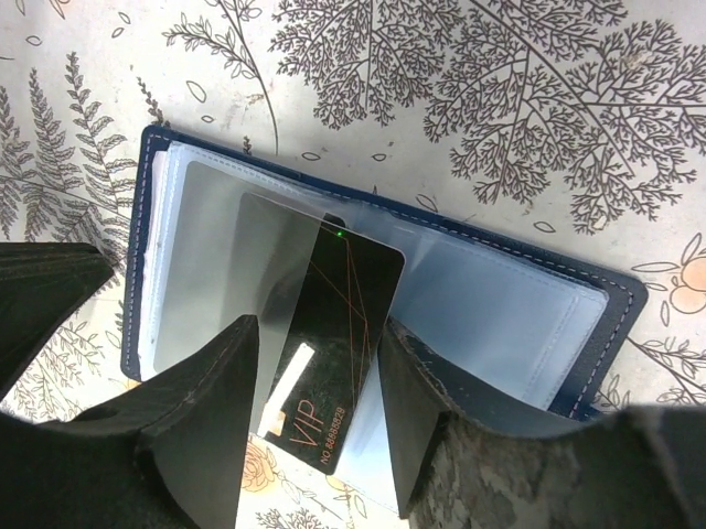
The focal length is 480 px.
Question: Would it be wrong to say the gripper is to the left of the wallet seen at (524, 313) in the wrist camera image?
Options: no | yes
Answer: no

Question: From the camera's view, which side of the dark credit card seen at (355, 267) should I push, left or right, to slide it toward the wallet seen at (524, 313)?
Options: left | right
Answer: left

